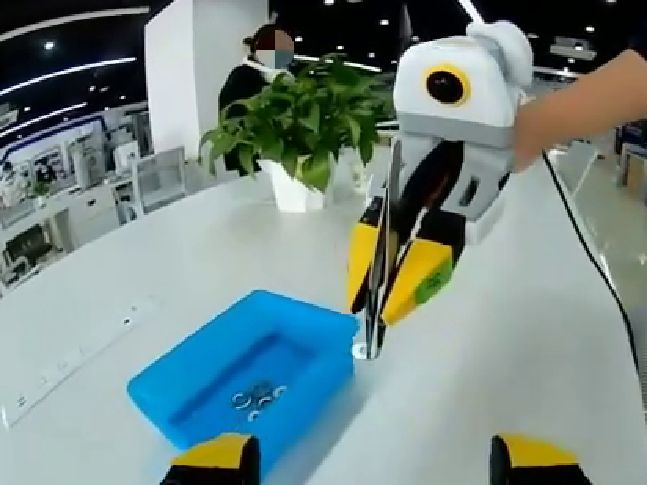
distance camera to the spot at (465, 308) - 34.0 centimeters
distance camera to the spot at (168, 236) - 71.3 centimeters
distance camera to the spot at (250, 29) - 303.1 centimeters
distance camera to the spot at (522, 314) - 31.4 centimeters
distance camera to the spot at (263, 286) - 43.8 centimeters
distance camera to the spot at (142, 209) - 220.6 centimeters
